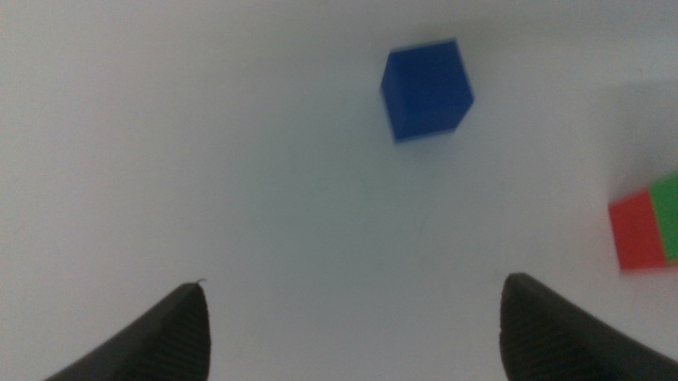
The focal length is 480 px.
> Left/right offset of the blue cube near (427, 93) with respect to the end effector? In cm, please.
5.9 to the right
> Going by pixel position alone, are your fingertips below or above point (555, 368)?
above
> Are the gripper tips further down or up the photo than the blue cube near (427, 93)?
down
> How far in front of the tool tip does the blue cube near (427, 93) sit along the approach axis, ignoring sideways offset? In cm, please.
24.1
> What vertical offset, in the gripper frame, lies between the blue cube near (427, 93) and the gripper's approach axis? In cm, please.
1.5 up
